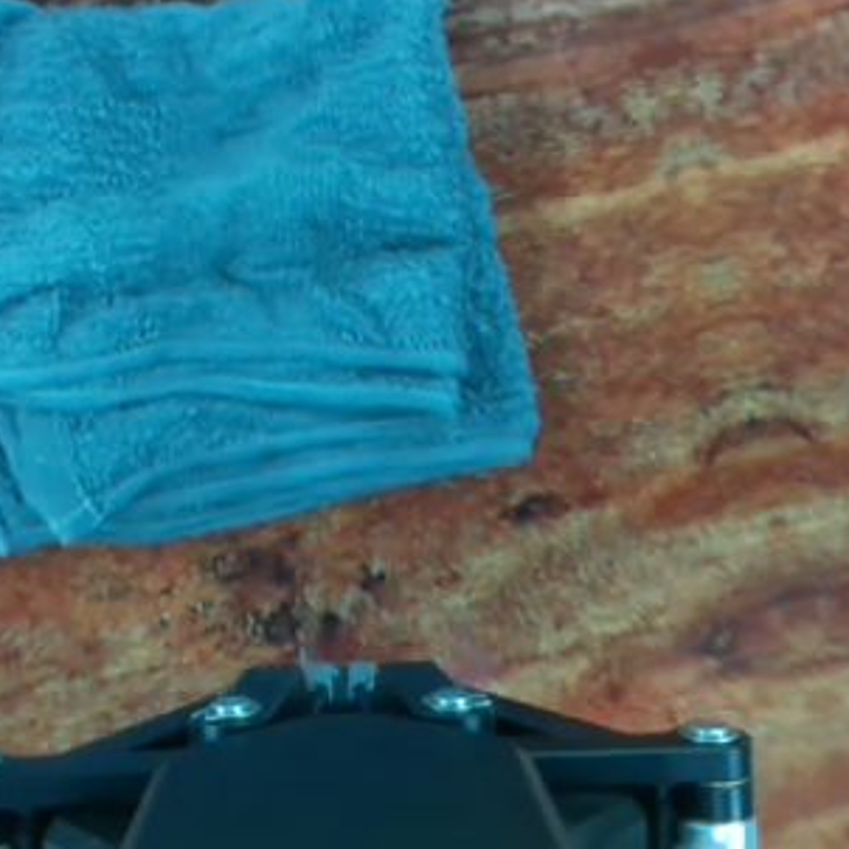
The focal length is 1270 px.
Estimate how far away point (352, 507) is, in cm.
40.6
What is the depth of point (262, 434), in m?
0.387
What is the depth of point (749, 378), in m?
0.407
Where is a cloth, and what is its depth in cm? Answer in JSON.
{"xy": [186, 305], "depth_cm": 38.4}
